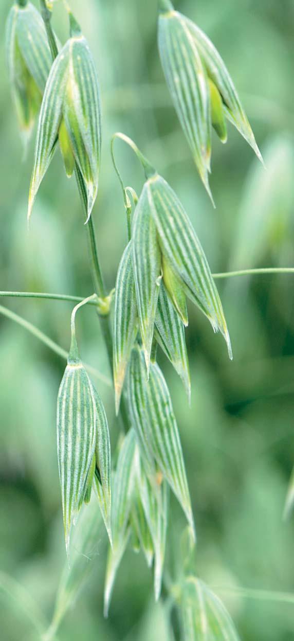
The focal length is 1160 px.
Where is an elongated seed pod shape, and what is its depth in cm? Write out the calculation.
Pixel: (75, 117)
Endpoints: (76, 34), (88, 218)
Size in the image = √((88 − 76)² + (218 − 34)²) = 184 px
Actual size ≈ 2.2 cm
Depth = focal length × actual size / size in the image = 1160 × 2.2 / 184 = 13.9 cm
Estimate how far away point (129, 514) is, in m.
0.169
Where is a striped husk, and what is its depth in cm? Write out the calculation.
Pixel: (74, 438)
Endpoints: (68, 550), (78, 361)
Size in the image = √((78 − 68)² + (550 − 361)²) = 189 px
Actual size ≈ 2.3 cm
Depth = focal length × actual size / size in the image = 1160 × 2.3 / 189 = 14.1 cm
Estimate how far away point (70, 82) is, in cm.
14.1
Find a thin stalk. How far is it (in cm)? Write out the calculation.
Pixel: (91, 227)
Endpoints: (43, 0), (126, 429)
Size in the image = √((126 − 43)² + (429 − 0)²) = 437 px
Actual size ≈ 5.6 cm
Depth = focal length × actual size / size in the image = 1160 × 5.6 / 437 = 14.9 cm
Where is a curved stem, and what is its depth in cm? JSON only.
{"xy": [138, 154], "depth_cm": 13.8}
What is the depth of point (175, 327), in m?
0.144
